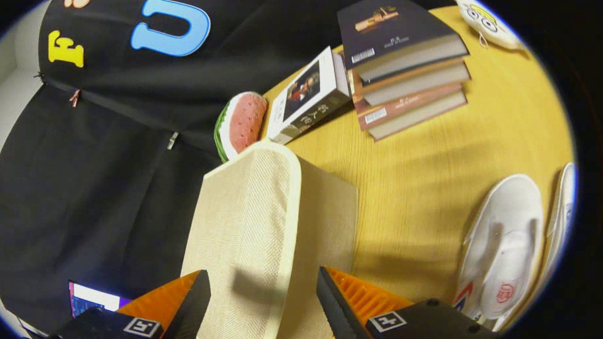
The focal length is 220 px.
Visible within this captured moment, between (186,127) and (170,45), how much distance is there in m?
0.583

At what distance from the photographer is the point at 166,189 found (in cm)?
100.7

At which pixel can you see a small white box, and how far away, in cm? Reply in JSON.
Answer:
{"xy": [307, 97], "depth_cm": 41.3}

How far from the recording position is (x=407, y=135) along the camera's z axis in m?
0.293

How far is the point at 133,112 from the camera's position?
92.3cm

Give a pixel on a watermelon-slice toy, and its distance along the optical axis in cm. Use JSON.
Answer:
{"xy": [241, 124], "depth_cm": 60.6}

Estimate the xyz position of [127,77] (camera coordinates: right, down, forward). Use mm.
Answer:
(-804, -549, 705)

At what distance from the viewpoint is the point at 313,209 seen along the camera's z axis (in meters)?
0.219

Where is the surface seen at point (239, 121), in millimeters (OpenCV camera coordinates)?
(-176, -163, 605)

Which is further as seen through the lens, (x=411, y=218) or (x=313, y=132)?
(x=313, y=132)

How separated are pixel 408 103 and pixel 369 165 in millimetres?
126

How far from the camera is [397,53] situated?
202 mm

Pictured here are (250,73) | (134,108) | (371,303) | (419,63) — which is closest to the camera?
(371,303)

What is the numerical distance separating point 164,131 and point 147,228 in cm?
65.1

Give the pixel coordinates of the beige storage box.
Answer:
(264,250)

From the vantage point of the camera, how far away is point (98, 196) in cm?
72.9

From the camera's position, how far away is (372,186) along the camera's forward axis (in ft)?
1.011

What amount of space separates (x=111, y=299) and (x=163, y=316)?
103.6 centimetres

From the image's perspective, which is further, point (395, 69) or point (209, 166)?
point (209, 166)

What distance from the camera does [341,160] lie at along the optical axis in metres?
0.378
